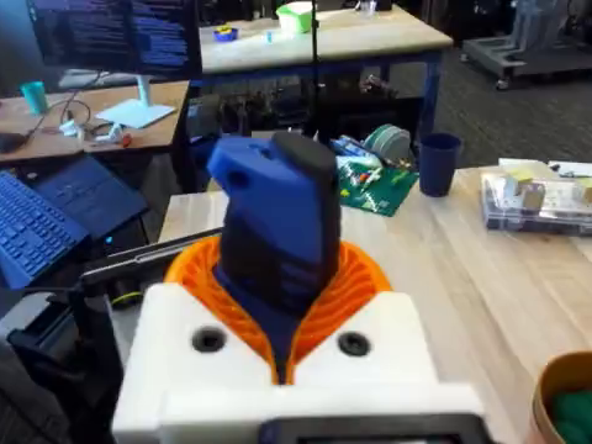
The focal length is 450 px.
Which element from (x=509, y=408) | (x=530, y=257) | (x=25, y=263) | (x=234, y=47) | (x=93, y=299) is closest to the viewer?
(x=93, y=299)

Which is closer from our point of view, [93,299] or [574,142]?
[93,299]

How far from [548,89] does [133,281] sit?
398.0cm

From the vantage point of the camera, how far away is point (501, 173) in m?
0.91

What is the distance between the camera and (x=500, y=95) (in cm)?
349.9

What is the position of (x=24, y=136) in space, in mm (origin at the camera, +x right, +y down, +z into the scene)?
(-942, -297, 1501)

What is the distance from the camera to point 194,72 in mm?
1415

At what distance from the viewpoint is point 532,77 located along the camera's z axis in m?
3.76

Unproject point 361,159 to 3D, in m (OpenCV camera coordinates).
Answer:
(0.146, -0.140, 1.021)

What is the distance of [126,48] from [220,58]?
0.79 m

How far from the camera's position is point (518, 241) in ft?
2.46

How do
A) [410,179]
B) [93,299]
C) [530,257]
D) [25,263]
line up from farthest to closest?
[410,179]
[25,263]
[530,257]
[93,299]

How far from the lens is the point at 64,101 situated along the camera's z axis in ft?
5.76

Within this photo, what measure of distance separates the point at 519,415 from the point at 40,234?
0.82 meters

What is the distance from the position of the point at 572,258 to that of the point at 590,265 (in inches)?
0.93

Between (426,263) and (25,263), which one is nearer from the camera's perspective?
(426,263)

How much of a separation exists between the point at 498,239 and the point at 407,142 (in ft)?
1.67

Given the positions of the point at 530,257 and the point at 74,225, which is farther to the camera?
the point at 74,225

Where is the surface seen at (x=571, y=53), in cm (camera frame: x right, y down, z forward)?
(216.4, -133.0, 367.4)

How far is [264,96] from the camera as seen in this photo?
9.863ft

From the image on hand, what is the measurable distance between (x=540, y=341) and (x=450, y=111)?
300.5cm

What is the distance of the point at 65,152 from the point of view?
138.6 cm

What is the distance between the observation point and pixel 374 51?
7.002ft
